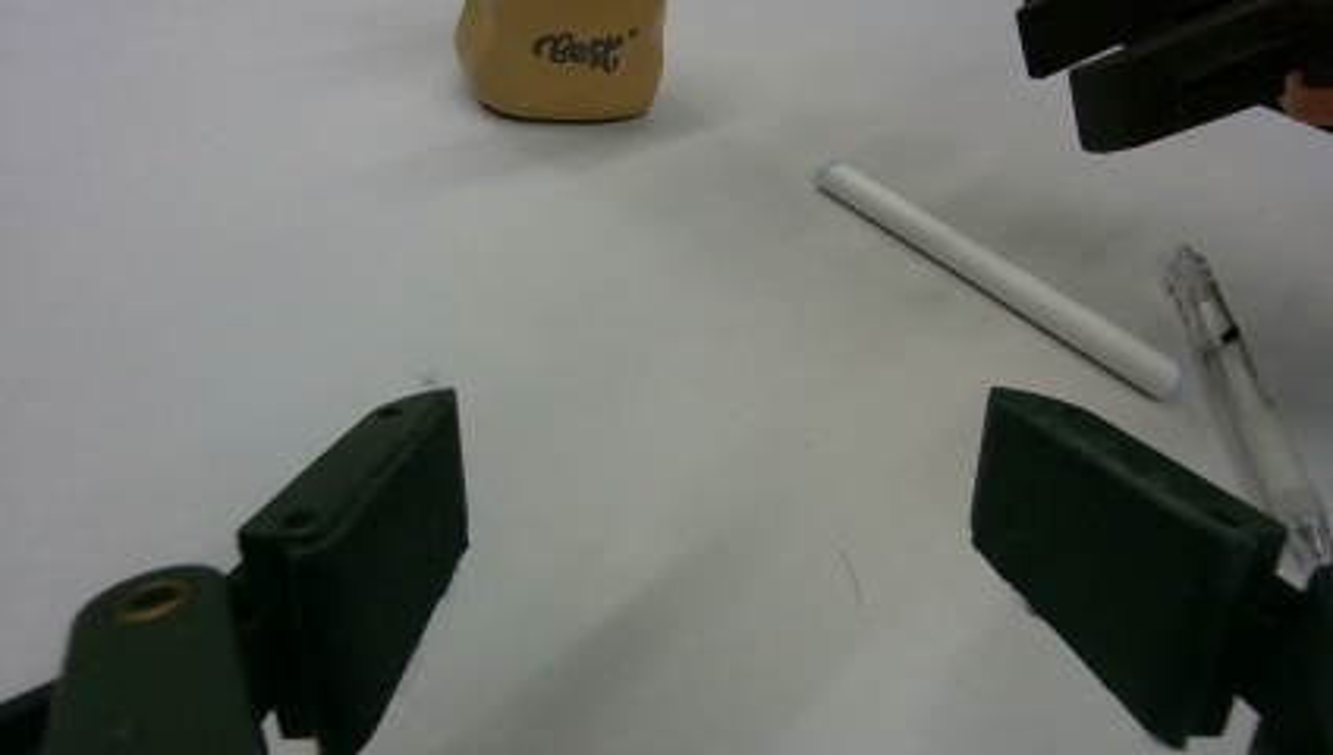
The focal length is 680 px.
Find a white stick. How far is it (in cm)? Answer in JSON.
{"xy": [1029, 297], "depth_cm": 23.8}
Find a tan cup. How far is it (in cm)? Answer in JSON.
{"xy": [558, 55], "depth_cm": 25.2}
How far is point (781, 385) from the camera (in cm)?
20.2
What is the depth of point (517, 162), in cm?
25.7
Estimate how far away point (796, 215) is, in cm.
26.3
